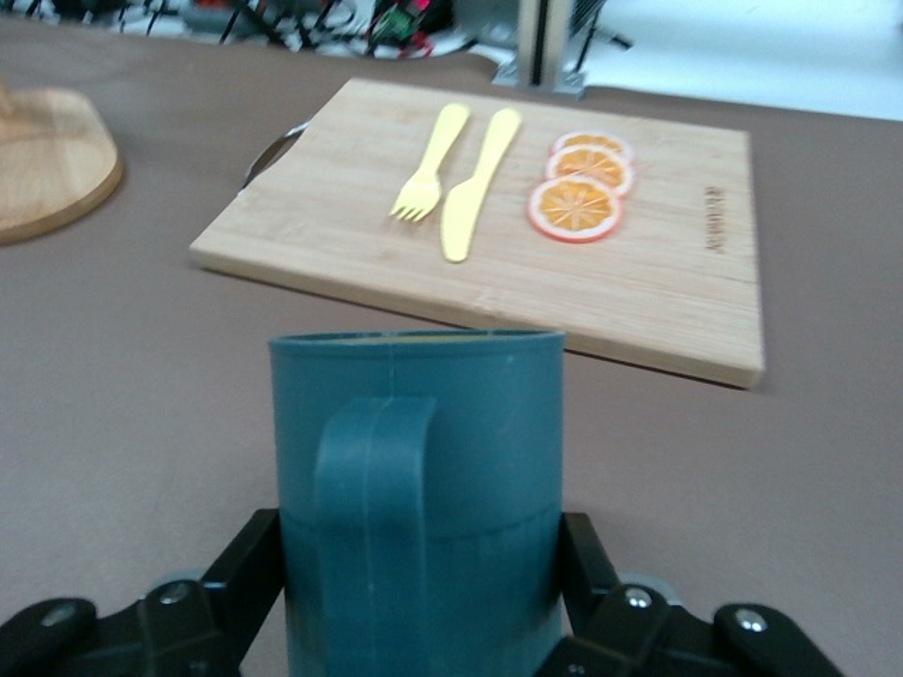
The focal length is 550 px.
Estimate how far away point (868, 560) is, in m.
0.222
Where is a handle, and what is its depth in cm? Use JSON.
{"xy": [368, 480], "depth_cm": 9.7}
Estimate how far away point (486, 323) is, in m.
0.297
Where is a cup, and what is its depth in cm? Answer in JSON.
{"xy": [418, 437], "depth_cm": 10.3}
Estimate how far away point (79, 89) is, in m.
0.508
